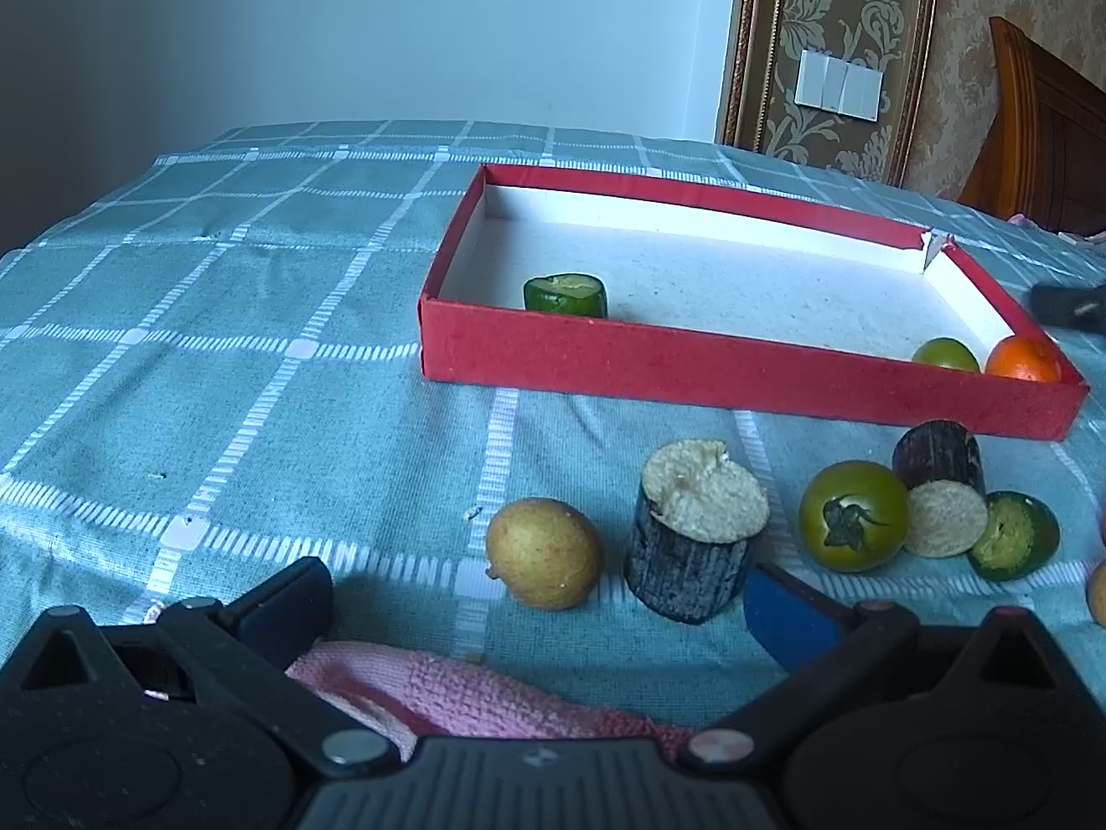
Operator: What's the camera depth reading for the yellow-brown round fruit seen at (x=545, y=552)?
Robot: 5.6 inches
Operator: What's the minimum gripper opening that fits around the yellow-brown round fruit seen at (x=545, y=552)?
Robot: 1.1 inches
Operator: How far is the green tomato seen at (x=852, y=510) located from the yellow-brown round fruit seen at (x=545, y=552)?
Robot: 3.4 inches
